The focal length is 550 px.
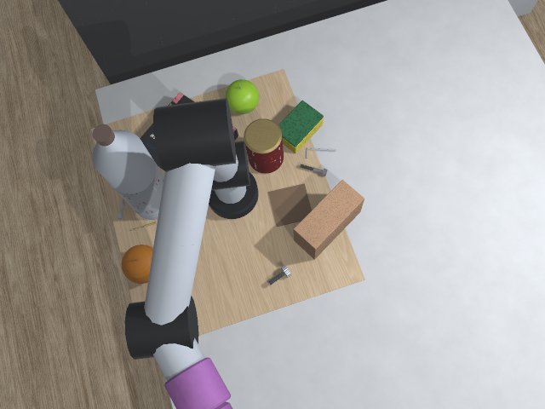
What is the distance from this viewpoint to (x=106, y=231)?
6.230 ft

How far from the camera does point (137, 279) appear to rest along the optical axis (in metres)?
1.029

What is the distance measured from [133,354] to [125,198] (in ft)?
1.122

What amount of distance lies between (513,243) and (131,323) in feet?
2.435

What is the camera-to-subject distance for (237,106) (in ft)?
3.736

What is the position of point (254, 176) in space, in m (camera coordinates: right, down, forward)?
(-0.038, -0.058, 1.139)

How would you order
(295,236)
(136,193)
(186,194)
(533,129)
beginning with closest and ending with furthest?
(186,194) < (136,193) < (295,236) < (533,129)

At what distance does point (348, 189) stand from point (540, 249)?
396 mm

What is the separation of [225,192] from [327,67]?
0.402m

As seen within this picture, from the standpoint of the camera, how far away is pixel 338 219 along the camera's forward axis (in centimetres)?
101.1

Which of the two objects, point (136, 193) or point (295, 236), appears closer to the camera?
point (136, 193)

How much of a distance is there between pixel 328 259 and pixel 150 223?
1.208ft

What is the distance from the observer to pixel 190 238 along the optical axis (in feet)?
2.319

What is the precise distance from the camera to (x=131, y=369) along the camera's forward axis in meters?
1.744

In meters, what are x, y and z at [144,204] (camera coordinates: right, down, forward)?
(-0.242, 0.001, 1.032)

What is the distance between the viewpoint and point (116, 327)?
179.0 centimetres

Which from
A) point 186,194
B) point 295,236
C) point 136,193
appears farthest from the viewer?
point 295,236

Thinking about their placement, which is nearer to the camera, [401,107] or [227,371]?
[227,371]

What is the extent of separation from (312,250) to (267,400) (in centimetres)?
28.7

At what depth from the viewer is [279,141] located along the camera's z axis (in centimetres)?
104.3

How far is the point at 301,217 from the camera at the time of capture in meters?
1.102

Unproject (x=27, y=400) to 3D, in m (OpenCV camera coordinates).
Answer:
(-0.776, 0.622, 1.730)

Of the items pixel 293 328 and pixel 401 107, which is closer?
pixel 293 328
